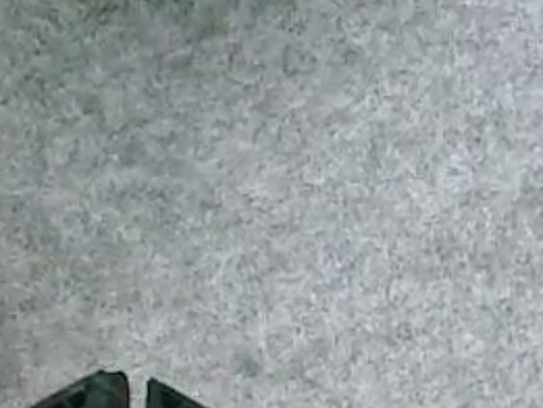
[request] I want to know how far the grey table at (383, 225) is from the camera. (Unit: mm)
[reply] 273 mm
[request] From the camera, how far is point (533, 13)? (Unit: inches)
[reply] 10.8 in
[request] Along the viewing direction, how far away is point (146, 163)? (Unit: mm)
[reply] 253 mm
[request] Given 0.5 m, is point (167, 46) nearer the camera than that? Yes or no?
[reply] yes
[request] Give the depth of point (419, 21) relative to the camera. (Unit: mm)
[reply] 266 mm
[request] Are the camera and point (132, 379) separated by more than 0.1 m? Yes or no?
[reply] yes
